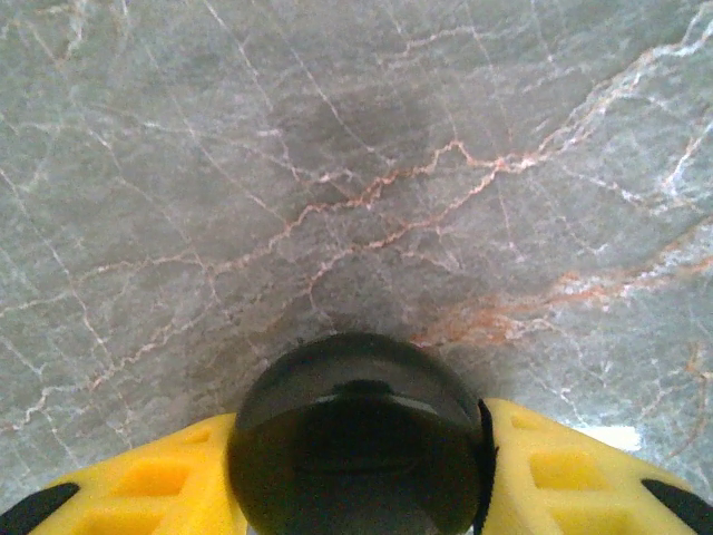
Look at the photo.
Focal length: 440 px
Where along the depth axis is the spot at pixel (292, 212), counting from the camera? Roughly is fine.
3 inches.

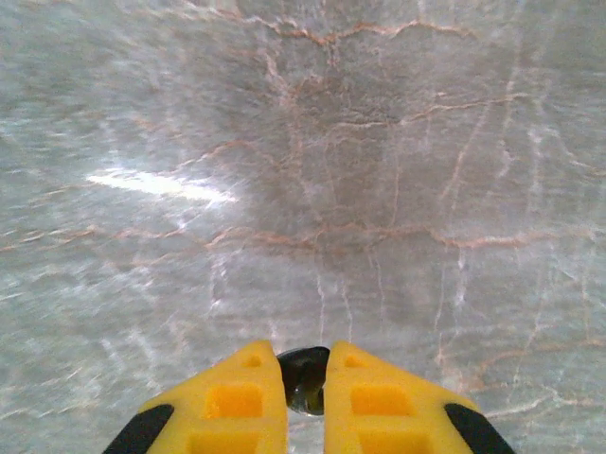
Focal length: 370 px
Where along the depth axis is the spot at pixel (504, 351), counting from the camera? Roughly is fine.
5 inches.

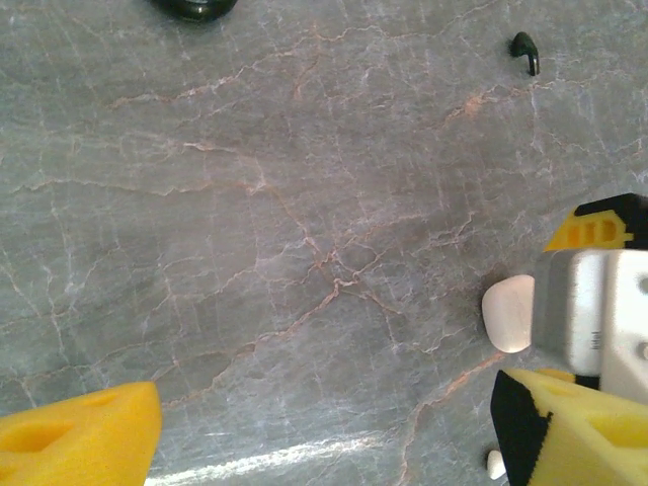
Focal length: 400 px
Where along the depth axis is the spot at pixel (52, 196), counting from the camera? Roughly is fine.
6 inches.

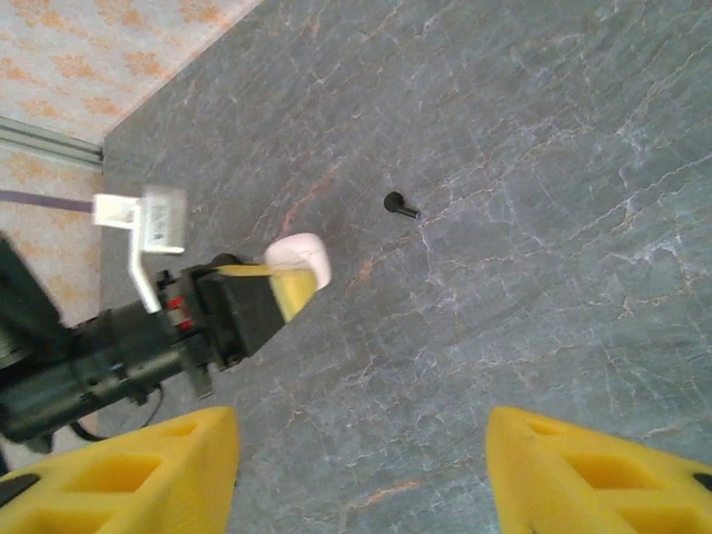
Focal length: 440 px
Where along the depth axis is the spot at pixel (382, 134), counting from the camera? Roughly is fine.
15 inches.

